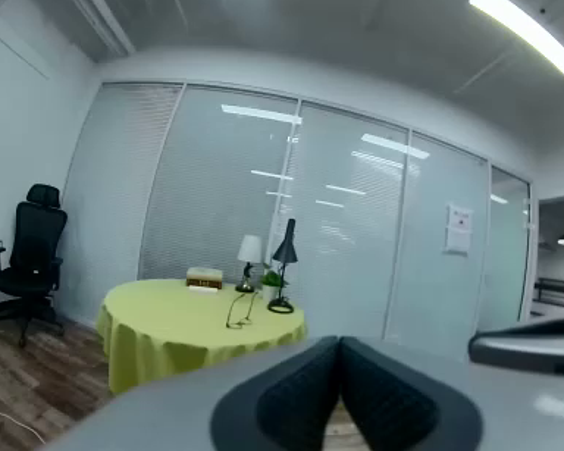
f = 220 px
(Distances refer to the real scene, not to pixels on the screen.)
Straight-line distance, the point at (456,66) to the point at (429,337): 11 feet.
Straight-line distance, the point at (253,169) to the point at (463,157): 7 feet.
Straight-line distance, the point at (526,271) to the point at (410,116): 8 feet.
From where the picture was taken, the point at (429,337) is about 6 feet away.
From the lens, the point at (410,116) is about 6 feet away.
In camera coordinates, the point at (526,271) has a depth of 6 feet.
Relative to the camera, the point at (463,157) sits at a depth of 6 feet.
